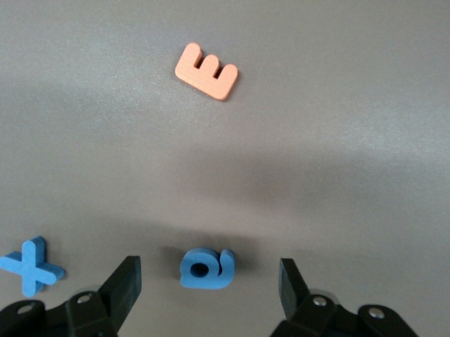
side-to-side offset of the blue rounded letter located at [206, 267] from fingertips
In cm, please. 0.3 cm left.
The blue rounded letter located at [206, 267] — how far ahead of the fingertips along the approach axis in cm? 0.8 cm.
